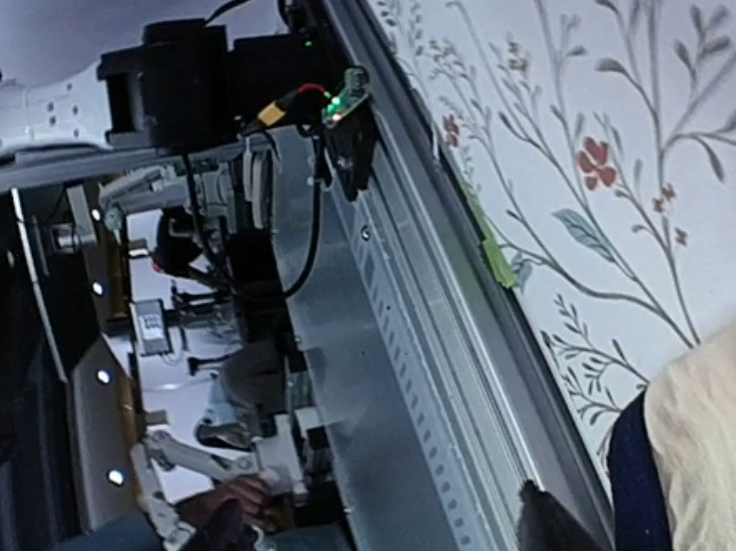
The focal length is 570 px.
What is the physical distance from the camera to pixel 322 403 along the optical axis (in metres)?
0.71

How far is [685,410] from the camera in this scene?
0.422ft

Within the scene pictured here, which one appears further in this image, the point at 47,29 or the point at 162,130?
the point at 47,29

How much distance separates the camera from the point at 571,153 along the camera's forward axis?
158 millimetres

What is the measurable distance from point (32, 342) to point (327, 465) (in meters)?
0.73

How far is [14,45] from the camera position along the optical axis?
49.3cm

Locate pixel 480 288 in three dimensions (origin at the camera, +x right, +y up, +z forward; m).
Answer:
(0.051, -0.006, 0.253)

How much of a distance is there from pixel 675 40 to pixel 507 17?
76mm

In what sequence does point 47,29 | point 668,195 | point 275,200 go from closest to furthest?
point 668,195 < point 47,29 < point 275,200

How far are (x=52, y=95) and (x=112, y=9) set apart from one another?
0.689ft

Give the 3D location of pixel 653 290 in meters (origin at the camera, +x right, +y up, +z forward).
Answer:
(0.074, -0.005, 0.136)

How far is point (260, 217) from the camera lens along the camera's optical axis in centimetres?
84.7

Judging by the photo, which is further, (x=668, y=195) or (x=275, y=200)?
(x=275, y=200)

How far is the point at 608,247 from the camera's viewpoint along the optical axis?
0.493ft

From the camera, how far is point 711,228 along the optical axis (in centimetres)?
11.3

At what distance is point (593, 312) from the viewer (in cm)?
16.3

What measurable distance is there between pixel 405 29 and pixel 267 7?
0.36 metres

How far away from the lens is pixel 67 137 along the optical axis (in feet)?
1.19

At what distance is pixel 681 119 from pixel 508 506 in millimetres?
191

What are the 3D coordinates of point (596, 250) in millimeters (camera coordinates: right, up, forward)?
(66, 7, 156)

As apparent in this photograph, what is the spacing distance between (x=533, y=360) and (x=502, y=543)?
3.78 inches

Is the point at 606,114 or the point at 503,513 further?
the point at 503,513

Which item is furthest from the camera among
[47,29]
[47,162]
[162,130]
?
[47,162]
